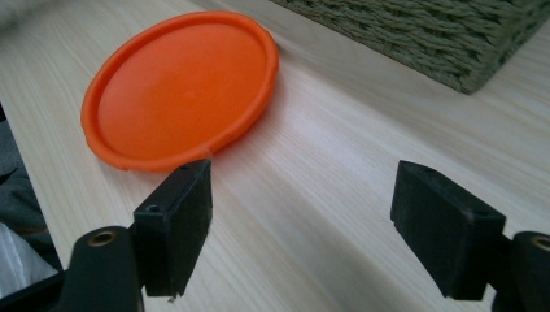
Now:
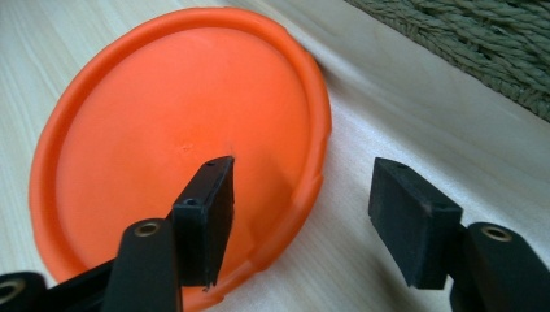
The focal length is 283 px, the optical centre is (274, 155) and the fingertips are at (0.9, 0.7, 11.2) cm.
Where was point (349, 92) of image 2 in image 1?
[295, 58]
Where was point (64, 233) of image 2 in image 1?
[104, 139]
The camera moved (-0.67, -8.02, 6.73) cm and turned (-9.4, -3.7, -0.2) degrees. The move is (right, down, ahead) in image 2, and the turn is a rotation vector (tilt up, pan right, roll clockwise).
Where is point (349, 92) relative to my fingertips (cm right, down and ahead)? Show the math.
In image 1: (295, 58)
Lens distortion: small
Corrected for the turn = (295, 58) rotated by (9.4, 3.7, 0.2) degrees = (316, 2)
Disparity in y = 2 - 92 = -90 px
Pixels from centre = 2 - 155 = -153 px
Depth = (focal length · move down - pixels from centre · move ahead) / disparity = (283 · (-8.02) - (-153) · 6.73) / (-90) = (-2269.66 - (-1029.69)) / (-90) = -1239.97 / (-90) = 13.8 cm
Right of the camera = (x - centre x) · depth / focal length = (349 - 274) · 13.8 / 283 = 3.7 cm
Down from the camera = (y - centre y) · depth / focal length = (92 - 155) · 13.8 / 283 = -3.1 cm
Offset = (right, down, depth) - fingertips = (3.7, -3.1, 13.8) - (0.9, 0.7, 11.2) = (2.8, -3.8, 2.6) cm
Between the fingers? no
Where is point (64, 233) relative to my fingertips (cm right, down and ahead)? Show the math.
In image 1: (104, 139)
Lens distortion: small
Corrected for the turn = (104, 139) rotated by (9.4, 3.7, 0.2) degrees = (125, 92)
Disparity in y = 92 - 233 = -141 px
Pixels from centre = 92 - 155 = -63 px
Depth = (focal length · move down - pixels from centre · move ahead) / disparity = (283 · (-8.02) - (-63) · 6.73) / (-141) = (-2269.66 - (-423.99)) / (-141) = -1845.67 / (-141) = 13.1 cm
Right of the camera ≈ -9.9 cm
Down from the camera ≈ 3.6 cm
Offset = (right, down, depth) - fingertips = (-9.9, 3.6, 13.1) - (0.9, 0.7, 11.2) = (-10.8, 2.9, 1.9) cm
Between the fingers? no
